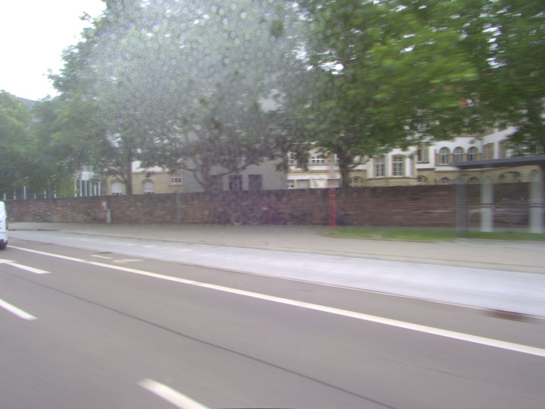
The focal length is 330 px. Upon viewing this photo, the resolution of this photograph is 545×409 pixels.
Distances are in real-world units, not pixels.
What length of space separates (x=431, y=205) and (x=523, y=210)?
434 cm

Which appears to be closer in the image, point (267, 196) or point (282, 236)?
point (282, 236)

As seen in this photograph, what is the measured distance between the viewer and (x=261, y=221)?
21.8m

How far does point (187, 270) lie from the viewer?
28.8ft

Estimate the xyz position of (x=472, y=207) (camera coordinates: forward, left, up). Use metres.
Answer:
(18.71, -10.83, -0.17)

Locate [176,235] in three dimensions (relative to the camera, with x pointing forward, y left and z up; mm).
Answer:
(16269, 4718, -1464)

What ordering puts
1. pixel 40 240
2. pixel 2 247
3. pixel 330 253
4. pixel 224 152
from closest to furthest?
pixel 330 253 < pixel 2 247 < pixel 40 240 < pixel 224 152

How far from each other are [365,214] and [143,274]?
48.7 feet

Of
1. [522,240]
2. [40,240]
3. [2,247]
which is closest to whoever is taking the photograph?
[522,240]

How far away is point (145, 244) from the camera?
1449 centimetres

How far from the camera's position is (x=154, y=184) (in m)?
47.5

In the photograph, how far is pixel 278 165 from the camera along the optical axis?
94.3ft

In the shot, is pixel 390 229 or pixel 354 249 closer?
pixel 354 249

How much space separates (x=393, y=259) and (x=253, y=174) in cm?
2550

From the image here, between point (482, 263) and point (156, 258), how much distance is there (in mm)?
9275

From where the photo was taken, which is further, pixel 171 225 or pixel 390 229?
pixel 171 225

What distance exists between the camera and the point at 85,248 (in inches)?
547

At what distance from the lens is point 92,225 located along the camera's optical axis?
24.7 metres

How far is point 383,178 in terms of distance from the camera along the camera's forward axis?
4671cm

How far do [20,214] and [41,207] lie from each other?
416 cm

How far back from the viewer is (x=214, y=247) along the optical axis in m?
13.0

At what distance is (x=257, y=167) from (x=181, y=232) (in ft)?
56.9

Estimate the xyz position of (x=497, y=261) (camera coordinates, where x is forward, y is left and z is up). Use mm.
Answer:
(8244, -5350, -1319)
